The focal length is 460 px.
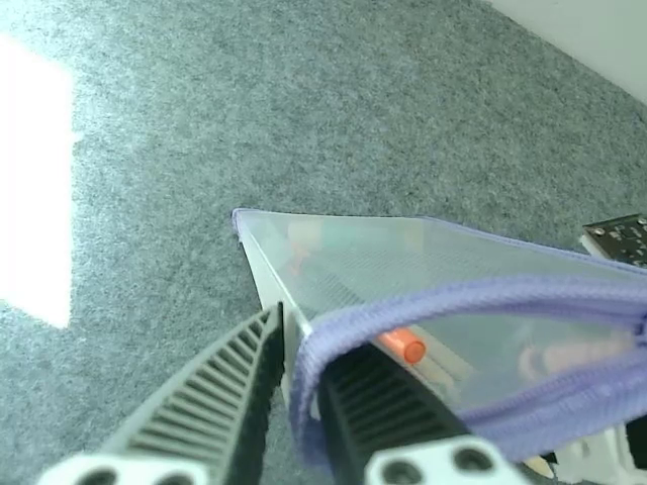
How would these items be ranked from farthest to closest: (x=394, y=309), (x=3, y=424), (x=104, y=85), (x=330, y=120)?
(x=330, y=120) → (x=104, y=85) → (x=3, y=424) → (x=394, y=309)

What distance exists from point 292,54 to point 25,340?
0.852 feet

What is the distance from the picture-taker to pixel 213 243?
28.8 cm

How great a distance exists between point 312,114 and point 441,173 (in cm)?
10.8

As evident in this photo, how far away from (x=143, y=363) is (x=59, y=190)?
115 millimetres

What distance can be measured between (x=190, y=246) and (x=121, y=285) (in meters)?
0.045

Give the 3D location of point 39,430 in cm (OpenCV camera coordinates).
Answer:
(-14.5, 9.7, 23.4)

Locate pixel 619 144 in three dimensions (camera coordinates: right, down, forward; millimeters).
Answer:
(268, -87, 412)

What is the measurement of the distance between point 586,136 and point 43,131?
1.389ft

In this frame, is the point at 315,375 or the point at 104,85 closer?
the point at 315,375

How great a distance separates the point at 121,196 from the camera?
0.924 feet

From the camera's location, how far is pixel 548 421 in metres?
0.114

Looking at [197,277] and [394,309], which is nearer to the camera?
[394,309]

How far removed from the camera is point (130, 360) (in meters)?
0.255

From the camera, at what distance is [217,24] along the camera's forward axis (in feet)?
1.112

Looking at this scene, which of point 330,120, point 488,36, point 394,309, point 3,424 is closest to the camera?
point 394,309

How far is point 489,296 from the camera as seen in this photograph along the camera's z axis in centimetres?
10.5

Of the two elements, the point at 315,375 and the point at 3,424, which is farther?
the point at 3,424

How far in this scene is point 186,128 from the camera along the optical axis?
1.006 ft

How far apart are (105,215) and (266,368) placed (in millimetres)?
206

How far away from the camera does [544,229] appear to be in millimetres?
361

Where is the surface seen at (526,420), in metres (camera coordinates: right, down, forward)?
(0.051, 0.045, 0.114)

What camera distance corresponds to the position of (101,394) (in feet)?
0.808
